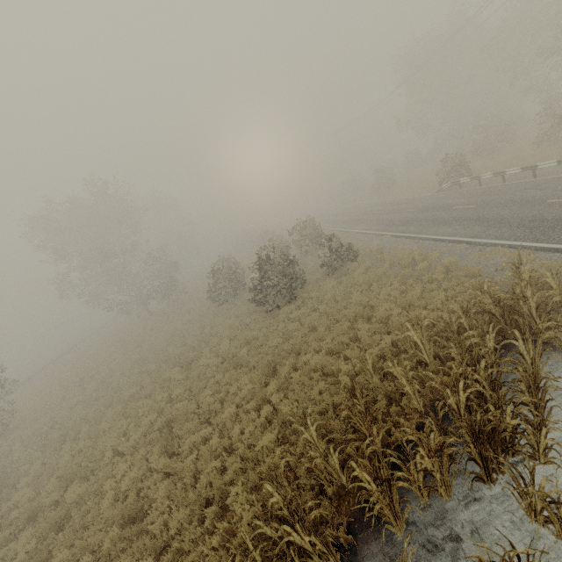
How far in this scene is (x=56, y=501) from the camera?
10.7 metres

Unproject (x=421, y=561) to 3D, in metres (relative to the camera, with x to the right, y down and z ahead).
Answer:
(2.35, 4.71, 4.71)

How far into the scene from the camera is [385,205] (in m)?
30.1

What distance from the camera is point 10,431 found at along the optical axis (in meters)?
20.3

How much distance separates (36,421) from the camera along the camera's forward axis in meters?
20.0

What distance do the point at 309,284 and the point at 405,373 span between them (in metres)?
11.8

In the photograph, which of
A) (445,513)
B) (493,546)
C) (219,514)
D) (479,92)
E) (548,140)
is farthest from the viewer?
(479,92)

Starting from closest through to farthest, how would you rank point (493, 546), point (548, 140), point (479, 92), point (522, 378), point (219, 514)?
point (493, 546), point (522, 378), point (219, 514), point (548, 140), point (479, 92)

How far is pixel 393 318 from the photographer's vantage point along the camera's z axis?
405 inches

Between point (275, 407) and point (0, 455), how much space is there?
19485mm

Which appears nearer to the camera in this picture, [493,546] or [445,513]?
[493,546]

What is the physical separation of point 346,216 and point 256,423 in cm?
3120

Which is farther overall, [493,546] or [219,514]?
[219,514]

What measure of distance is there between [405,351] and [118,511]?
382 inches

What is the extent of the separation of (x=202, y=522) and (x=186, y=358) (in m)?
10.2

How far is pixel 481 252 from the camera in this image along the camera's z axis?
482 inches

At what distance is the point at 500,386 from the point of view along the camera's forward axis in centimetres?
585

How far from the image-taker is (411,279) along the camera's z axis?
1262 cm

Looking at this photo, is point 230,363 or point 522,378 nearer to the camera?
point 522,378
